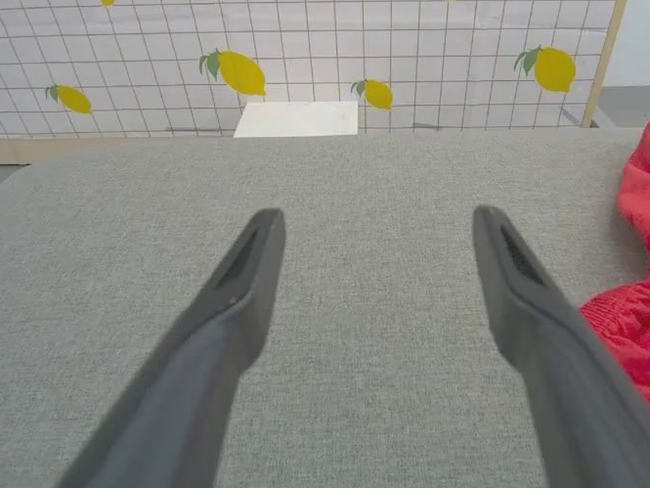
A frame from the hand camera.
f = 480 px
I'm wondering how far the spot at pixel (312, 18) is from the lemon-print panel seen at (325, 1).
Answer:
About 37 mm.
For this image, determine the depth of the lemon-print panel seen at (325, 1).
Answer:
About 778 mm.
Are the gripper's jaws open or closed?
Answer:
The gripper's jaws are open, with a wide gap between them.
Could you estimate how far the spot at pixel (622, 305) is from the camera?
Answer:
About 211 mm.
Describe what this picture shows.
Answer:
Two dark gripper fingers reach over a grey fabric-like surface, with crumpled red material at the right and a white gridded backdrop with yellow lemons behind.
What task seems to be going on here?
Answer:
Possibly handling cloth
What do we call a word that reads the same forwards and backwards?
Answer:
It is called a palindrome.
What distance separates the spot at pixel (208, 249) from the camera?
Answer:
About 310 mm.
